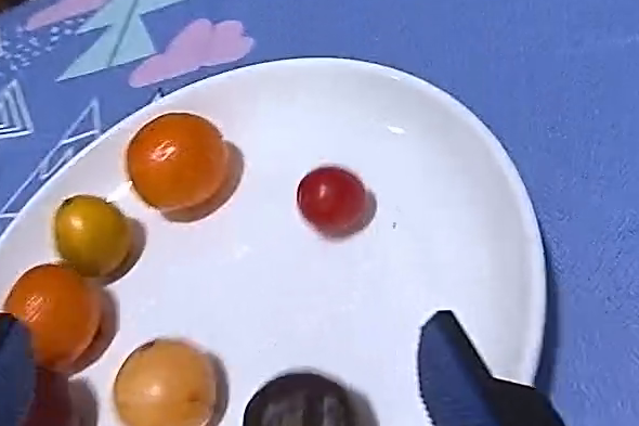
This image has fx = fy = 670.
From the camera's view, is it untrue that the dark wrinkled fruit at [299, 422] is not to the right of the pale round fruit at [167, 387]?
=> yes
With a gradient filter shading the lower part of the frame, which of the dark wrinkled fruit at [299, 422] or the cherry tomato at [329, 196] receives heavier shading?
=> the dark wrinkled fruit
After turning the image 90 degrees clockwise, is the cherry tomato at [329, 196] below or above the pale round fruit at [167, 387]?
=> below
